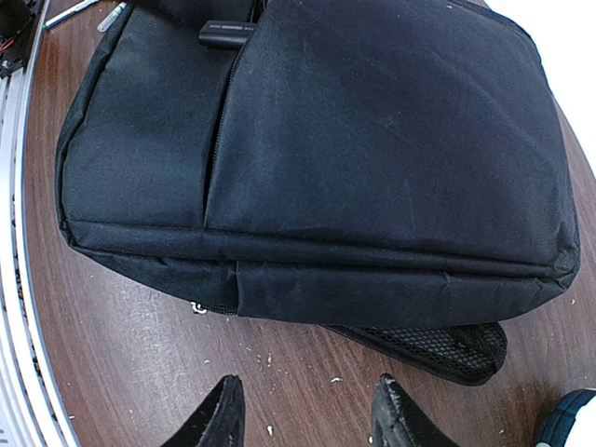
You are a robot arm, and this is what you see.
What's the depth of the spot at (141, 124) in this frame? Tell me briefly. 165 millimeters from the camera.
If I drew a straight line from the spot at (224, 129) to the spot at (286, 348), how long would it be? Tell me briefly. ~168 millimeters
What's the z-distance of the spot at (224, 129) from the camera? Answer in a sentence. The camera is 158 millimeters from the spot at (224, 129).
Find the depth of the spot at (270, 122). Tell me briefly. 160 millimeters from the camera.
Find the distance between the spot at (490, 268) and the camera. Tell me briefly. Approximately 171 millimeters.
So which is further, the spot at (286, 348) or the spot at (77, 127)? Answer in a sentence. The spot at (286, 348) is the farther one.
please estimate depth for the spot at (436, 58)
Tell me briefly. Looks like 186 millimeters.
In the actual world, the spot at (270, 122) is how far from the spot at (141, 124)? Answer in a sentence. It comes to 79 millimeters.
